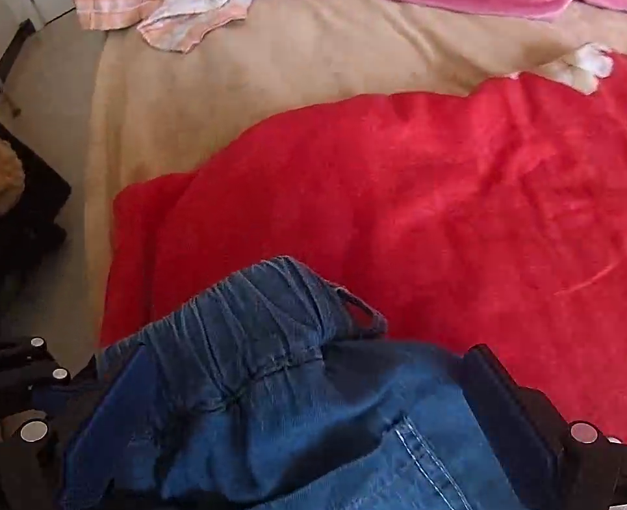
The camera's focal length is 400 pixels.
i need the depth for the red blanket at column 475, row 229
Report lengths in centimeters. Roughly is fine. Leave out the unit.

18

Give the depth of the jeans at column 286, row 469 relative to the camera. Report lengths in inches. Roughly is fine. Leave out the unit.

4

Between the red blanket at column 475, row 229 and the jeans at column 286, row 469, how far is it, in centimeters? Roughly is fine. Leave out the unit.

13

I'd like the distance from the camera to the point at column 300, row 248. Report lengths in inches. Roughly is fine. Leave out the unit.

7

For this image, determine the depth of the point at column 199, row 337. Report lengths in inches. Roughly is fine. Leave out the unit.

4

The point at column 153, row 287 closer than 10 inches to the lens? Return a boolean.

True

